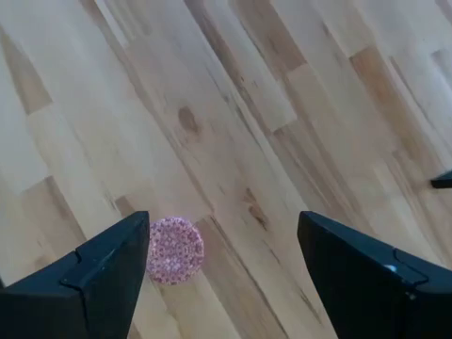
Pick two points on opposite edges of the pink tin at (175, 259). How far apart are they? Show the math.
Real size: about 6.0 cm
Endpoints: (173, 283), (179, 217)
Apparent size = sqrt((179 - 173)^2 + (283 - 217)^2) = 66 px
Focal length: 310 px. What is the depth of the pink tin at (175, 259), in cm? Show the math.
Distance from the camera = focal length * real size / apparent size = 310 * 6.0 / 66 = 28.2 cm
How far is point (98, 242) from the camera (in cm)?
7.9
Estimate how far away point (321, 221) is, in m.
0.095
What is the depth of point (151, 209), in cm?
32.2
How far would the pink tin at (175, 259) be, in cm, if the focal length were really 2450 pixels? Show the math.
Distance from the camera = focal length * real size / apparent size = 2450 * 6.0 / 66 = 222.7 cm
